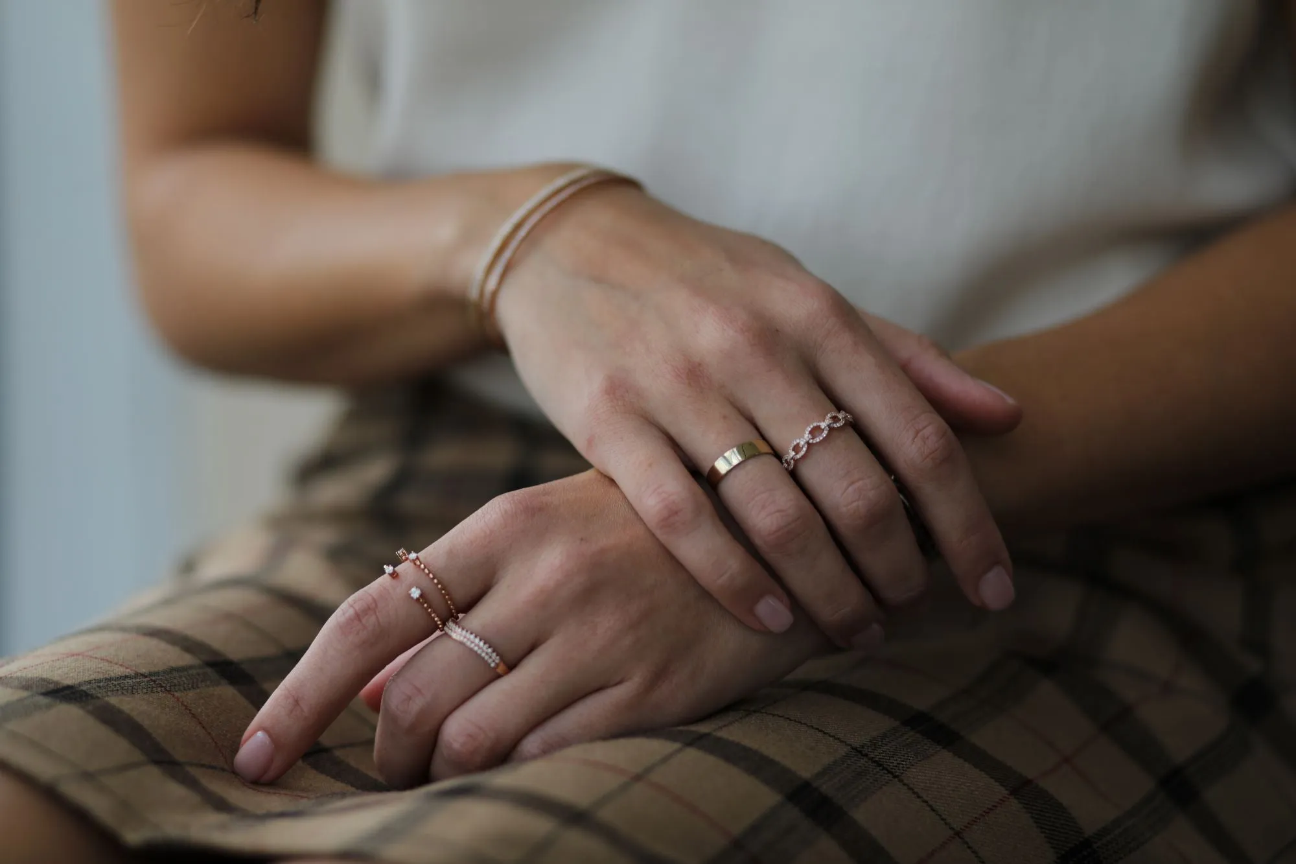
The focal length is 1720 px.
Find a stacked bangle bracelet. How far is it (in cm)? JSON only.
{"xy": [520, 234], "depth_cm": 57.2}
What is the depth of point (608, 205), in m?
0.567
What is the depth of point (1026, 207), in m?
0.611
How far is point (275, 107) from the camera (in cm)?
71.0
